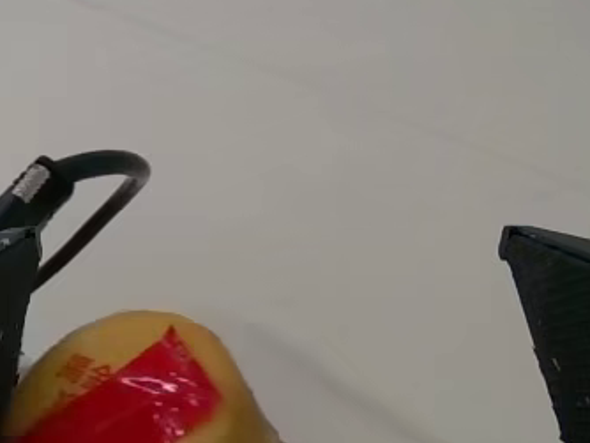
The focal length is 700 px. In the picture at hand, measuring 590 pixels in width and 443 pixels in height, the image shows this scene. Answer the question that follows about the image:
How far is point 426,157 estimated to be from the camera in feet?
1.168

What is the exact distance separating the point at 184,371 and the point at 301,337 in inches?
8.34

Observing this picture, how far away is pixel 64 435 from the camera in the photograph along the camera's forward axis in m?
0.080

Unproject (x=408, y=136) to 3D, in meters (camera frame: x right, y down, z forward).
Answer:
(0.057, -0.044, 0.369)

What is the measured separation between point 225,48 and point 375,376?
26.0 cm

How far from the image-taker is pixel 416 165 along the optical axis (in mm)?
353

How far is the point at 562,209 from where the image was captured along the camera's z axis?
0.319 m

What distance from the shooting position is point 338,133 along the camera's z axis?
1.241 ft

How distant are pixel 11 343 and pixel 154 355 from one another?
1.8 cm

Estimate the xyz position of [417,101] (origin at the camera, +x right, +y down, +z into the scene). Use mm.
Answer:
(65, -65, 386)

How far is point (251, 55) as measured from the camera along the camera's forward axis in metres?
0.445

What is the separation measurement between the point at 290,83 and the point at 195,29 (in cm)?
10.5

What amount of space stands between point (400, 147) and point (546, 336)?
27.0 centimetres

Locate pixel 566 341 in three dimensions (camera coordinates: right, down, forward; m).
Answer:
(0.034, 0.015, 0.095)

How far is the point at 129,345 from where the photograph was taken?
0.294ft

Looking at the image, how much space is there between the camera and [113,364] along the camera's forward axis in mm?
87

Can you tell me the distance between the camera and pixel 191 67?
0.447 metres
